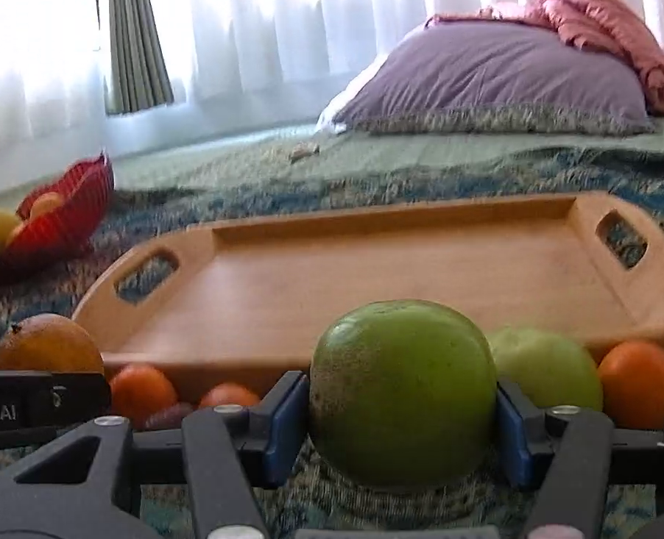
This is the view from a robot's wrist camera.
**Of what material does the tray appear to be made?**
Light brown wood.

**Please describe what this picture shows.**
A gripper holds a round green fruit in front of a tray, with other fruits nearby, a red basket at the left, and a pillow and curtains in the background.

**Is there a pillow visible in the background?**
Yes, a purple pillow is visible in the background.

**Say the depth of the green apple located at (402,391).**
109 mm

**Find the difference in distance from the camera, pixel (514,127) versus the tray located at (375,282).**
610 mm

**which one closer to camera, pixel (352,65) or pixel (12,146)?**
pixel (12,146)

